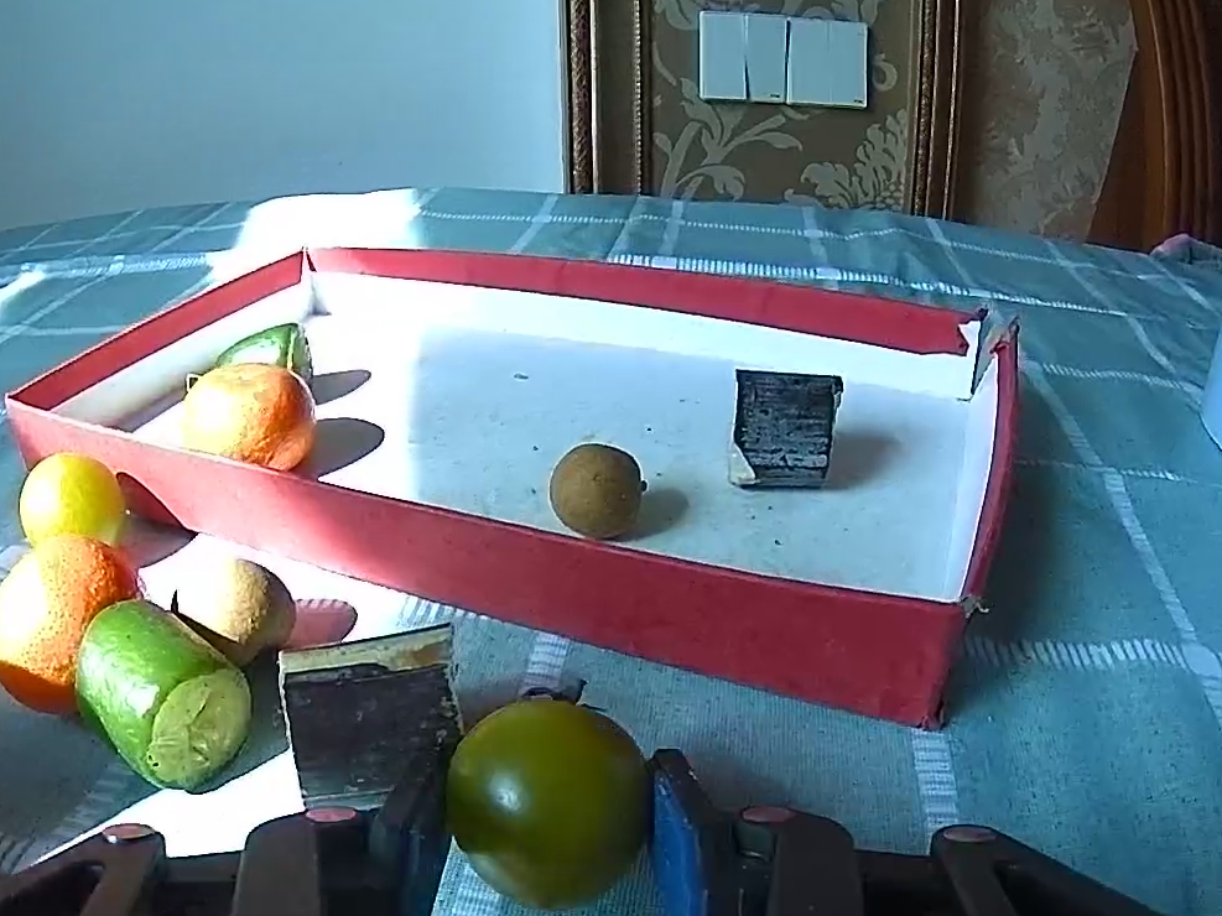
1. Is this statement false or true: the tangerine @ x=250, y=416 is not to the right of the brown longan?
1. true 2. false
1
2. If the image is given a quarter turn counterclockwise, would the dark sugarcane chunk end up above or below the brown longan?
1. below 2. above
2
3. Would a coin placed midway between the dark sugarcane chunk and the tangerine @ x=250, y=416 be on the right of the tangerine @ x=250, y=416 in the photo?
1. no 2. yes
2
4. With y measured downward from the top of the image, whose center has the lower y number, the dark sugarcane chunk or the dark green tomato @ x=547, y=800?
1. the dark green tomato 2. the dark sugarcane chunk
2
5. Does a band rising from the image's bottom edge touch the dark green tomato @ x=547, y=800 before it touches the brown longan?
1. yes 2. no
1
6. In a depth image where larger numbers mean farther from the camera, which would have the smaller value, the dark green tomato @ x=547, y=800 or the dark sugarcane chunk?
1. the dark sugarcane chunk 2. the dark green tomato
2
